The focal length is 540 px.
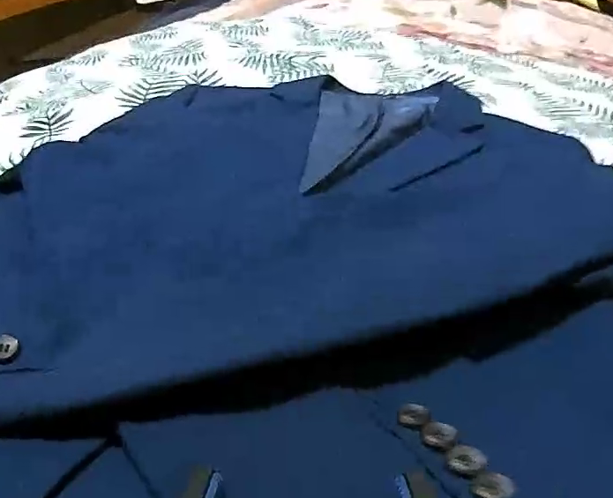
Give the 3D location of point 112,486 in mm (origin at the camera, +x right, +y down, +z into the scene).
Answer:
(-64, 75, 157)

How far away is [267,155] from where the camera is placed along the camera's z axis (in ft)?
1.39

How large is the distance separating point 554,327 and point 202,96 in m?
0.43

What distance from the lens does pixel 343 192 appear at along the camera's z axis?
371 millimetres

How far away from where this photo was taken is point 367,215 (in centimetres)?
34.2

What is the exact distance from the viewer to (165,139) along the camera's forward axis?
44.7 centimetres

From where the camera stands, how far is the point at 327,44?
0.81 meters

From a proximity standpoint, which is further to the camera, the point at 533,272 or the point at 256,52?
the point at 256,52

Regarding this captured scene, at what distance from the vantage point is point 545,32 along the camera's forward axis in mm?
1169

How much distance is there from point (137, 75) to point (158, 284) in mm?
504

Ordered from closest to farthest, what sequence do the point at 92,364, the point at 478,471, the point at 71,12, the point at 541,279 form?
the point at 478,471 < the point at 92,364 < the point at 541,279 < the point at 71,12

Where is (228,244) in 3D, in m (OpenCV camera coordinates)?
(-0.044, -0.003, 0.312)

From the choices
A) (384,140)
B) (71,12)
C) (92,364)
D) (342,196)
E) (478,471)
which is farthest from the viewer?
(71,12)

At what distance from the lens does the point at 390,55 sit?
0.77 meters

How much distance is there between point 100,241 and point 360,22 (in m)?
0.90

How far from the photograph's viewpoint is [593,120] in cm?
57.3

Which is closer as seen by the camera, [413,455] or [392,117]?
[413,455]

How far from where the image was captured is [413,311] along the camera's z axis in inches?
8.47

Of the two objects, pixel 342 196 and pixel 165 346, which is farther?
pixel 342 196

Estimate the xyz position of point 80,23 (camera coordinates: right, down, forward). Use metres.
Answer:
(-0.705, -0.747, 1.535)

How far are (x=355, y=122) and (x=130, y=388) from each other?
1.192 ft

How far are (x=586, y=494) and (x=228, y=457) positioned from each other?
4.95 inches

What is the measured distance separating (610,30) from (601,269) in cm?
130.4
